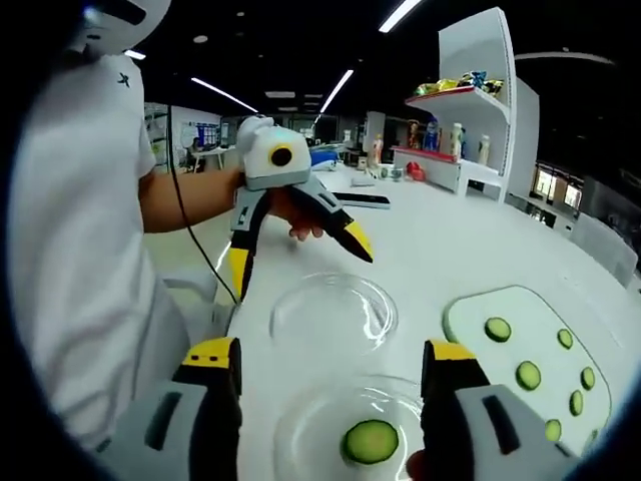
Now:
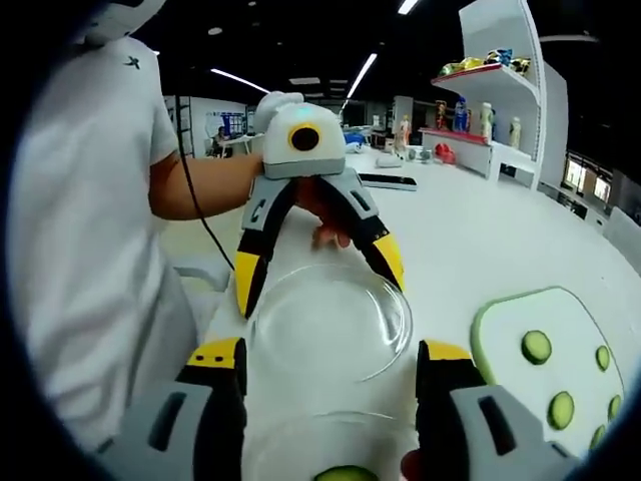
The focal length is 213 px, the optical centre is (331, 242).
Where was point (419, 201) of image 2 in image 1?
[391, 217]
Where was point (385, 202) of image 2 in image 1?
[362, 220]
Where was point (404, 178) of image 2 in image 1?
[378, 197]
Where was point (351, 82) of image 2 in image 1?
[325, 97]
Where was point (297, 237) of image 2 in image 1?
[291, 251]
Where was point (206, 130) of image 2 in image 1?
[181, 140]
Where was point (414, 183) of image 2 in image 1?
[387, 202]
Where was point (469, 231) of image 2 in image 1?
[437, 244]
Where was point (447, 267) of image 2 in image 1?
[419, 273]
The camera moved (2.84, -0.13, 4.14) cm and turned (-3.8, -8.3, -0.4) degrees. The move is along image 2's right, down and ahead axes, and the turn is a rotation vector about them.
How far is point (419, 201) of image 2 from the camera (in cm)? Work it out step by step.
Match in image 1: (391, 217)
Lens distortion: too large to triangulate
Depth: about 36.5 cm
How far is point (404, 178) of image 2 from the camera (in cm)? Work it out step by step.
Match in image 1: (378, 197)
Lens distortion: small
With the camera's turn undone = (378, 197) rotated by (3.8, 8.3, 0.4) degrees = (413, 180)
Shift in x = 413 - 404 = 9 px, too small to triangulate
Depth: about 46.9 cm
